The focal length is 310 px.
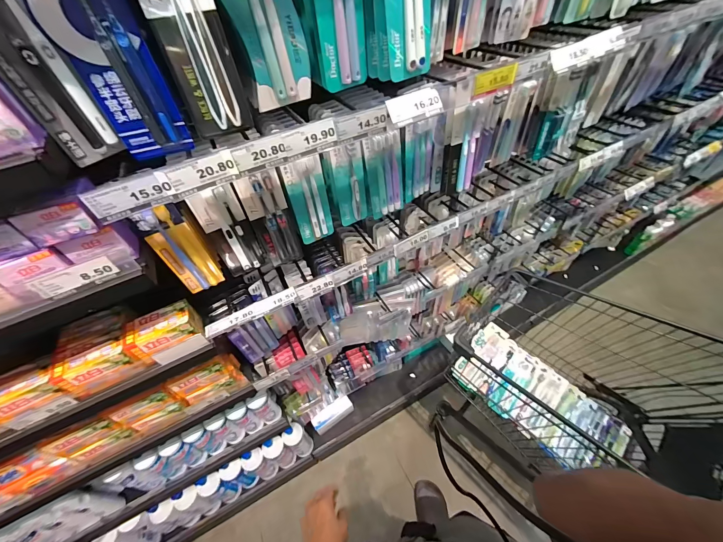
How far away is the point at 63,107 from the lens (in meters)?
0.34

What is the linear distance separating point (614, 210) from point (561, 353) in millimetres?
823

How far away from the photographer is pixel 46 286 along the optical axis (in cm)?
39.7

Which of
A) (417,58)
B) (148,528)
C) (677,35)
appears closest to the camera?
(417,58)

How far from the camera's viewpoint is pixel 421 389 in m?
1.39

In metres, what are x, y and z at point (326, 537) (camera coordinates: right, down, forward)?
(-0.059, 0.452, 0.523)

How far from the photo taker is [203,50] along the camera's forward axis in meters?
0.34

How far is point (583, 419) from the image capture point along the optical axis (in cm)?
96.7

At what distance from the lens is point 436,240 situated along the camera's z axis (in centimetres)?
96.0

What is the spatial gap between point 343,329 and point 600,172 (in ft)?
3.62

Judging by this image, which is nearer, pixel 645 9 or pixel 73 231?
pixel 73 231

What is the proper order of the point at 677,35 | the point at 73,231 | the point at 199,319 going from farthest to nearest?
the point at 677,35
the point at 199,319
the point at 73,231

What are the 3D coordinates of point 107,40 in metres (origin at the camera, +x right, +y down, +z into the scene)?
(-0.259, -0.234, 0.315)

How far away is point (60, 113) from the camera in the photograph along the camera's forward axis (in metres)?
0.34

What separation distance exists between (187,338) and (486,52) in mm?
848

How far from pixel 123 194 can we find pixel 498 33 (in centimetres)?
64.5

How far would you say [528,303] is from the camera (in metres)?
1.57

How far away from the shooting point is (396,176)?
0.63 meters

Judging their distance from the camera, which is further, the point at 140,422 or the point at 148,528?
the point at 148,528

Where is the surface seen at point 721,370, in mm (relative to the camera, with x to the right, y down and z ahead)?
(903, 249, 774)

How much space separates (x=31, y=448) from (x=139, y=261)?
1.635 ft

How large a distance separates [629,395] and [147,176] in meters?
1.39

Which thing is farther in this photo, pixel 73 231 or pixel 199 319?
pixel 199 319
